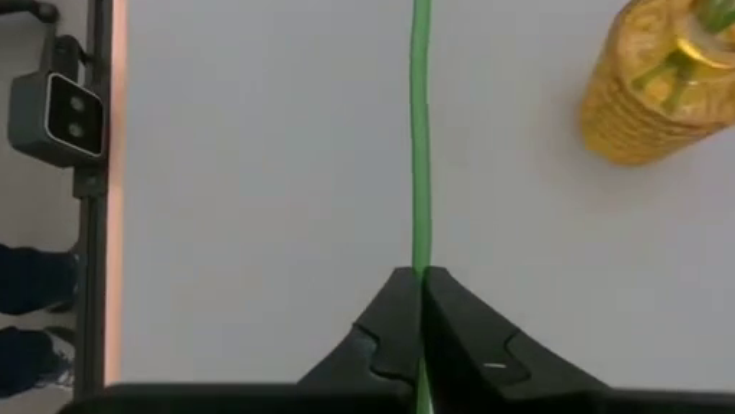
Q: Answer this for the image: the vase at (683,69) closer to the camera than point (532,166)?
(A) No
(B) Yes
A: B
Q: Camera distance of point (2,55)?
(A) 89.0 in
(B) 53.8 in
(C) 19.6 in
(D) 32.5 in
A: B
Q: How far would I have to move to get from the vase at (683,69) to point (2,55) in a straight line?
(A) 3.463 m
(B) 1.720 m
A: B
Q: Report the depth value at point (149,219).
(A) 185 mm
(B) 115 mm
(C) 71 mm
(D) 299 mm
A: D
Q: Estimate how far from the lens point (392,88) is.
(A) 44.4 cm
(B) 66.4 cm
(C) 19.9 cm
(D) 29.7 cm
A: D
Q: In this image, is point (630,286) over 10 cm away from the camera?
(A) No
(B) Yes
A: B
